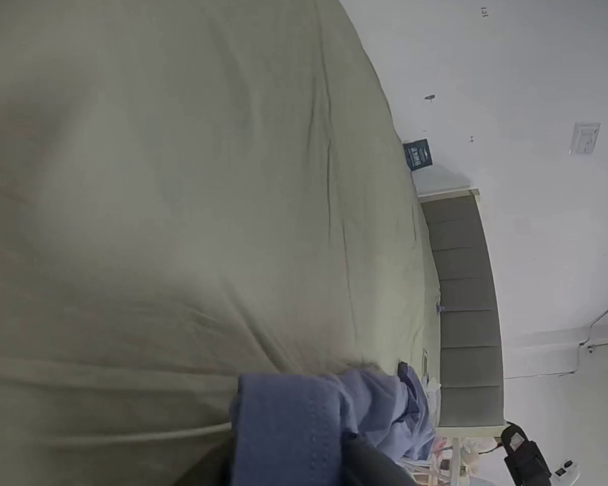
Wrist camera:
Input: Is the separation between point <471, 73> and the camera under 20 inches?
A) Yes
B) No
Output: B
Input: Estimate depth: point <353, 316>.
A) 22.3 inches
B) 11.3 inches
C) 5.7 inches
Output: B
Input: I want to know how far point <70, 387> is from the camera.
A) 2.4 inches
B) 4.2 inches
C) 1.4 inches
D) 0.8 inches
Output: A
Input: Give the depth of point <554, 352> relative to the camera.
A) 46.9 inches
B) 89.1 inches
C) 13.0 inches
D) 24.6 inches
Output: B
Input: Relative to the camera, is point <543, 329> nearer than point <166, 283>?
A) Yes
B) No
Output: B
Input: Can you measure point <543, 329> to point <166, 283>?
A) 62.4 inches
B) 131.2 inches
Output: B
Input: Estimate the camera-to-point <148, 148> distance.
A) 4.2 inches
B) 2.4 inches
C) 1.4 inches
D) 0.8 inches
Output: A
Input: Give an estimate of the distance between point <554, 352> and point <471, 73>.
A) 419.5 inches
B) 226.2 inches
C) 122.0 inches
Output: C
